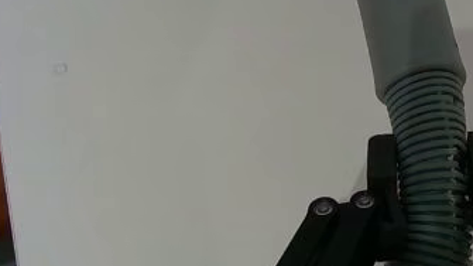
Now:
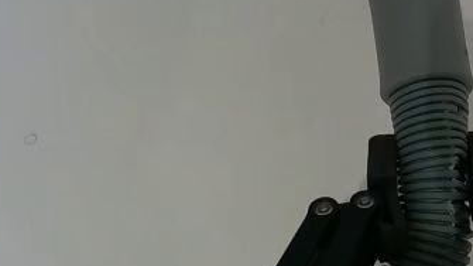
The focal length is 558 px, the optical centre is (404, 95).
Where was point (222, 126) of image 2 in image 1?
[228, 66]
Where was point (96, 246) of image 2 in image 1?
[98, 171]
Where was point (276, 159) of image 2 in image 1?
[279, 100]
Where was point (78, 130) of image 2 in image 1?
[86, 61]
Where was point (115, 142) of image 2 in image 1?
[122, 74]
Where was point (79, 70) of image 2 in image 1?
[90, 3]
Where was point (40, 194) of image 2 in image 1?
[44, 118]
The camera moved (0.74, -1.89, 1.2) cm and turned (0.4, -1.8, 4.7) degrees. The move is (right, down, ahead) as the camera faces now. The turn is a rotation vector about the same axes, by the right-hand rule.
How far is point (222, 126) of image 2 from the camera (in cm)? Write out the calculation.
Same point in image 1: (228, 66)
Lens distortion: small
Without the rotation = (228, 66) rotated by (-0.4, 1.8, -4.7) degrees = (246, 84)
Shift in y = 84 − 126 = -42 px
Pixels from centre = 84 − 95 = -11 px
Depth = (focal length × move down − pixels from centre × move ahead) / shift = (558 × (-1.89) − (-11) × 1.2) / (-42) = (-1054.62 − (-13.2)) / (-42) = -1041.42 / (-42) = 24.8 cm
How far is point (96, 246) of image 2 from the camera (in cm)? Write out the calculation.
Same point in image 1: (98, 171)
Lens distortion: small
Without the rotation = (98, 171) rotated by (-0.4, 1.8, -4.7) degrees = (127, 197)
Shift in y = 197 − 246 = -49 px
Pixels from centre = 197 − 95 = 102 px
Depth = (focal length × move down − pixels from centre × move ahead) / shift = (558 × (-1.89) − 102 × 1.2) / (-49) = (-1054.62 − 122.4) / (-49) = -1177.02 / (-49) = 24.0 cm
